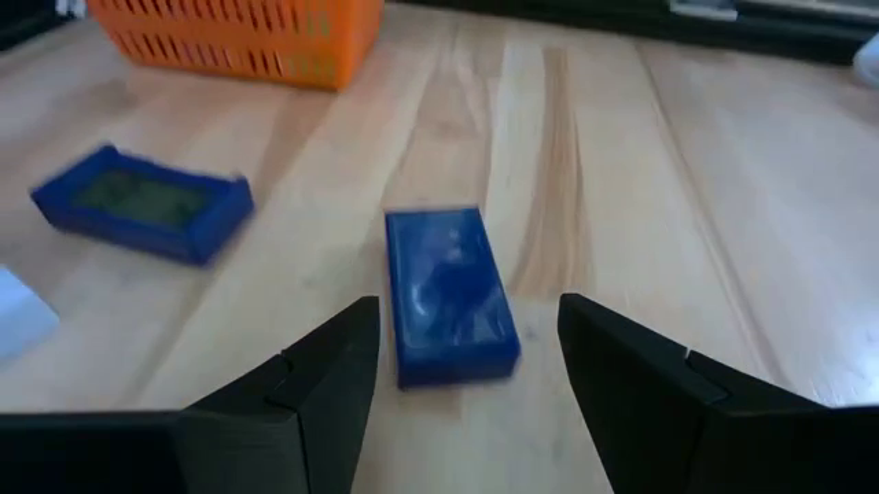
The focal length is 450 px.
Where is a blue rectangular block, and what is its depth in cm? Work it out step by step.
Location: (449, 291)
Opposite edges: (390, 301), (502, 291)
Size in pixels = √((502 − 390)² + (301 − 291)²) = 112 px
True size ≈ 3.4 cm
Depth = focal length × true size ÷ size in pixels = 450 × 3.4 ÷ 112 = 13.7 cm
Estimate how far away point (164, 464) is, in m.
0.04
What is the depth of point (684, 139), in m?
0.24
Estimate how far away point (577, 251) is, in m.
0.17
